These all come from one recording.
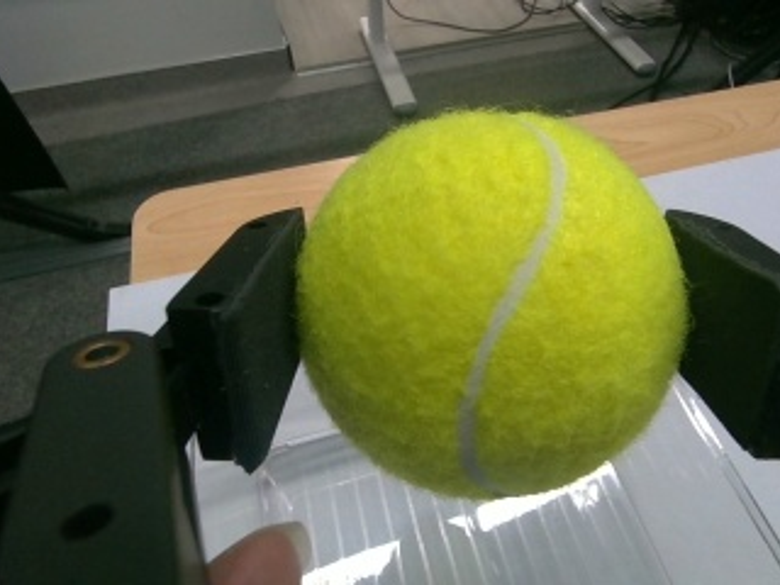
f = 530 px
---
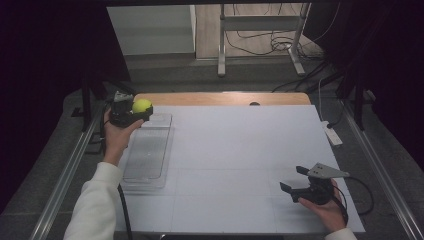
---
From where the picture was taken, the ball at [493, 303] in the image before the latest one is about 0.08 metres away.
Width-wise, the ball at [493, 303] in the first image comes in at 0.07 metres.
